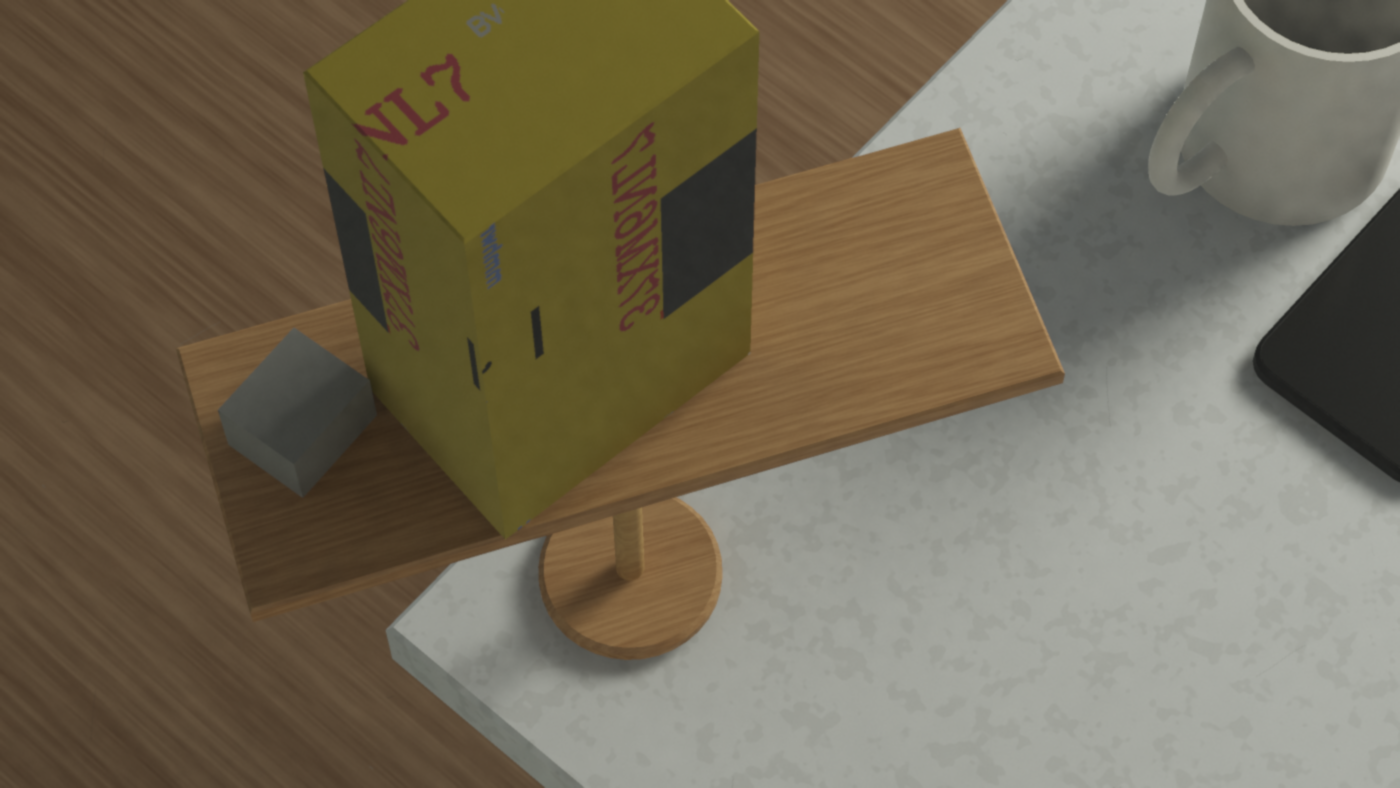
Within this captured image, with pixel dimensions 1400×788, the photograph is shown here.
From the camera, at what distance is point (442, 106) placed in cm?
75.9

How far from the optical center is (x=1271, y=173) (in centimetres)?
110.0

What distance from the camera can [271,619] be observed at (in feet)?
6.475

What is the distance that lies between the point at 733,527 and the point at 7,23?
4.081ft

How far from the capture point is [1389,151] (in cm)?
111.1

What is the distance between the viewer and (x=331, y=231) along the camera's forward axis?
210.1 centimetres

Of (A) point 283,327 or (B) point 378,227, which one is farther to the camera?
(A) point 283,327

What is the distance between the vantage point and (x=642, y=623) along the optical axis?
1.050 m

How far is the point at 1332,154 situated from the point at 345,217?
0.413m

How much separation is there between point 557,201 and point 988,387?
8.00 inches

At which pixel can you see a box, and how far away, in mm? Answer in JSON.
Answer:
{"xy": [542, 225], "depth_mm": 765}

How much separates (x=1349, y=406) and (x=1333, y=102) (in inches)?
4.26

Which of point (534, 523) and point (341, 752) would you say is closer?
point (534, 523)

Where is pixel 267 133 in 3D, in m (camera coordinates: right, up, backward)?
(-0.295, 0.178, -2.135)

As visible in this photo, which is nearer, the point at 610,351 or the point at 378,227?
the point at 378,227

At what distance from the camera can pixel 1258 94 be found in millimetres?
1065

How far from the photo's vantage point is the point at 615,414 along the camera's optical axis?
0.885m

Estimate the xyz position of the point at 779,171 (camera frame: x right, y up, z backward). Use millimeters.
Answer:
(54, 151, -2121)
